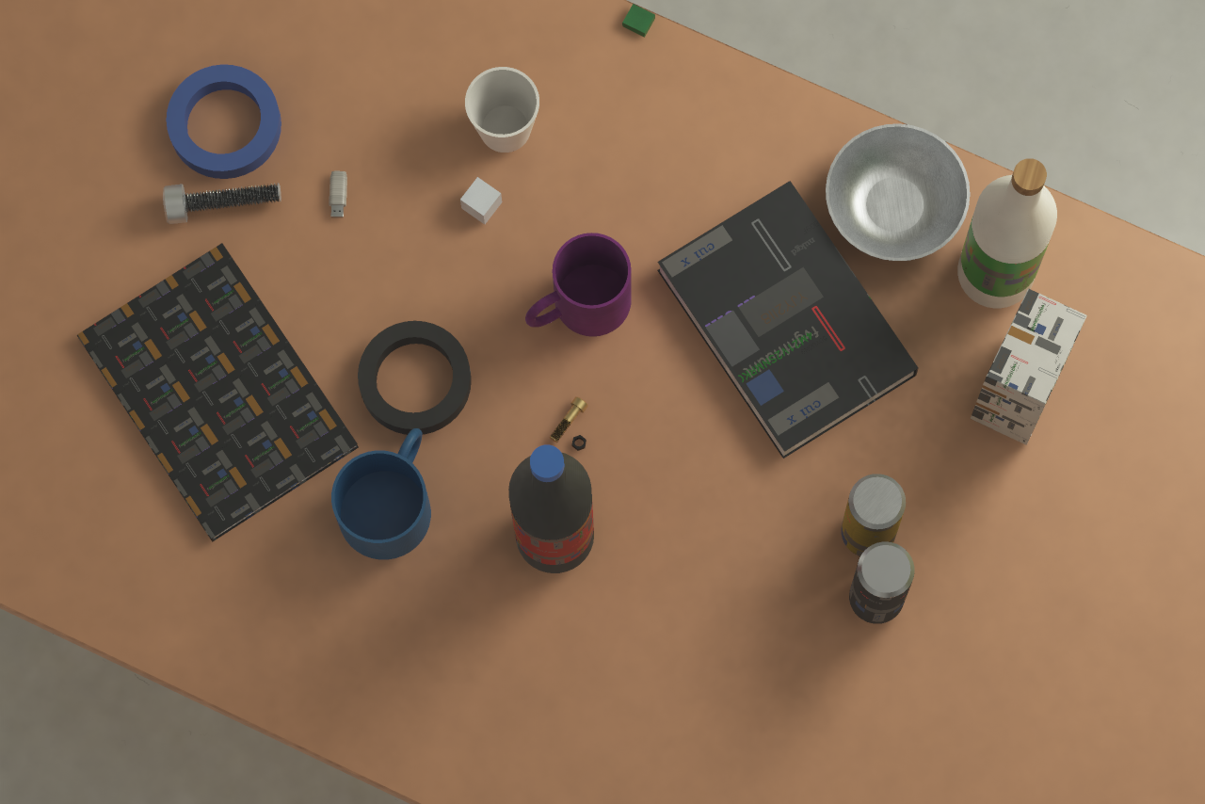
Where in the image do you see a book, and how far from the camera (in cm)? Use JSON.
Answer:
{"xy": [787, 319], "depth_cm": 332.3}

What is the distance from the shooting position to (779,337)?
3.319 meters

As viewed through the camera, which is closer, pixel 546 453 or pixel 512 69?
pixel 546 453

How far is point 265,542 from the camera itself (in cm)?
330.2

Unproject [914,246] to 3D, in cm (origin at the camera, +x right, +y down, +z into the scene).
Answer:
(30.7, -15.3, 335.7)

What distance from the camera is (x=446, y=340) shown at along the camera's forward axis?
130.98 inches

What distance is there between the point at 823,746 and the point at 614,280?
50.2 cm

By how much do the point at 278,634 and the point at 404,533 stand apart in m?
0.167

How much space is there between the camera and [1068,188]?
4.231 meters

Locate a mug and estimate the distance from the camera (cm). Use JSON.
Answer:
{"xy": [382, 501], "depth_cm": 330.7}

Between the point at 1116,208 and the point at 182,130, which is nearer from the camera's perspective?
the point at 182,130

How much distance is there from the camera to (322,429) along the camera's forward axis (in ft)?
10.879

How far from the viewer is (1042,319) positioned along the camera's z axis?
10.453 feet

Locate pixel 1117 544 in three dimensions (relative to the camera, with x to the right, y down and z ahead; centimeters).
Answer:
(49.7, 13.7, 329.3)

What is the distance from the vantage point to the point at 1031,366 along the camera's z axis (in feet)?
10.416

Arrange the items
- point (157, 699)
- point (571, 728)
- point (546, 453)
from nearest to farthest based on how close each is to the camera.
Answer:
1. point (546, 453)
2. point (571, 728)
3. point (157, 699)

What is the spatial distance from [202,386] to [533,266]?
34.5cm

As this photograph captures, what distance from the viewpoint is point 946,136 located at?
13.944 ft

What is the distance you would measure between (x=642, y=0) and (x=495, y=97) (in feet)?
3.103
